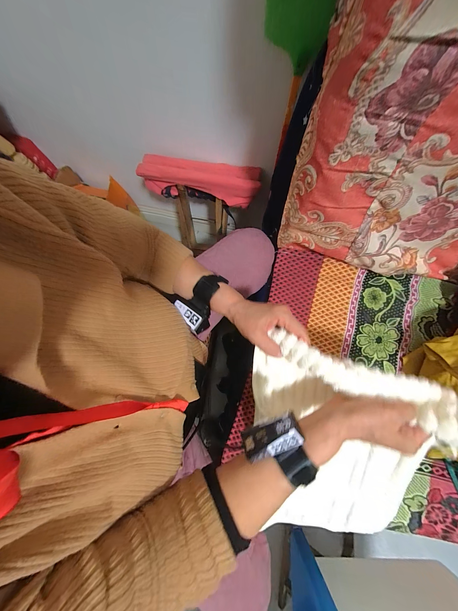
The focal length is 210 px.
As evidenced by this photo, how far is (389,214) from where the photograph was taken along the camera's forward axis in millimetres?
358

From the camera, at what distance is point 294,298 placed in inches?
19.42

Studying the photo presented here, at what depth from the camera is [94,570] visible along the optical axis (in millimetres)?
161

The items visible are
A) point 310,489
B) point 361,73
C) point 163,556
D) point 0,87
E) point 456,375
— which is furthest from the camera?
point 0,87

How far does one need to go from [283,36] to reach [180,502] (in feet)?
2.273

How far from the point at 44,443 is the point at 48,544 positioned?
62mm

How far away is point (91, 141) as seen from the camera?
618mm

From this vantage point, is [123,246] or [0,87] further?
[0,87]

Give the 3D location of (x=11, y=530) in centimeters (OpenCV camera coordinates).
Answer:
(-12.6, 13.1, 12.4)

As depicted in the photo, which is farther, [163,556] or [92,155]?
[92,155]

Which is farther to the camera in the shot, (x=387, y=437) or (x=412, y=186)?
(x=412, y=186)

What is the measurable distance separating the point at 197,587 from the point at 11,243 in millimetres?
334

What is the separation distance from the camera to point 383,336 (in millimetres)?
466

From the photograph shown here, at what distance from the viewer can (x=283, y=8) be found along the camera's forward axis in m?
0.296

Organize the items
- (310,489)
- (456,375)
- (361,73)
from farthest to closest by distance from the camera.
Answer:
1. (310,489)
2. (456,375)
3. (361,73)

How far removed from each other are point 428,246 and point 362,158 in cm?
27.0

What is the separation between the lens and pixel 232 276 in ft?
1.562

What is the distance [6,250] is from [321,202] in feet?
1.262

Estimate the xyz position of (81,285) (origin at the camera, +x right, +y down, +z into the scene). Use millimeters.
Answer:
(-136, -18, 198)

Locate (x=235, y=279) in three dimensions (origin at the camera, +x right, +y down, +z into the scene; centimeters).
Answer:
(1.5, -5.8, 48.0)

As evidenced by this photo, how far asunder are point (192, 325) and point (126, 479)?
0.637 ft

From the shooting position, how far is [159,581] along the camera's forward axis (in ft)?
0.591

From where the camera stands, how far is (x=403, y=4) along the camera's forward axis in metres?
0.169
